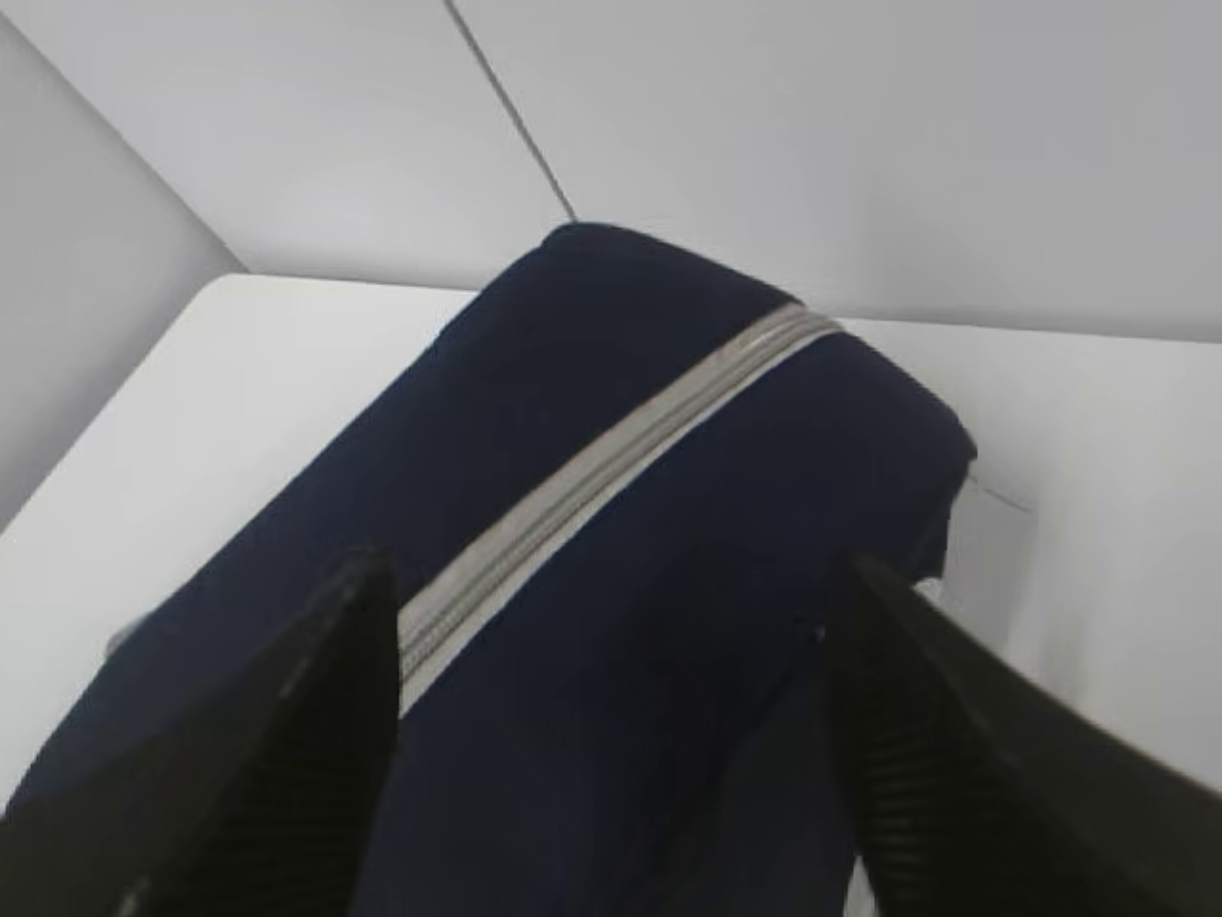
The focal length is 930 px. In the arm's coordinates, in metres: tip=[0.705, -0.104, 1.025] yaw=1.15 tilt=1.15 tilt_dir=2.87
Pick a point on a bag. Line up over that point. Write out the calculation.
Bag: at (631, 631)
Spot straight below the gripper: (707, 776)
Error right in the image ≈ -0.009 m
Error up in the image ≈ 0.023 m
Image right, in the arm's axes = (cos(yaw), sin(yaw)) = (cos(1.15), sin(1.15)) = (0.408, 0.913)
Image up, in the arm's axes = (-sin(yaw), cos(yaw)) = (-0.913, 0.408)
Move = error right * image right + error up * image up = -0.009 * (0.408, 0.913) + 0.023 * (-0.913, 0.408) = (-0.025, 0.001) m
New position = tip + move = (0.705, -0.104) + (-0.025, 0.001) = (0.680, -0.103) m
Distance to move = sqrt((-0.025)^2 + 0.001^2) = 0.025 m
Lined up before moving (within 0.02 m)? 0.025 >= 0.02, so no
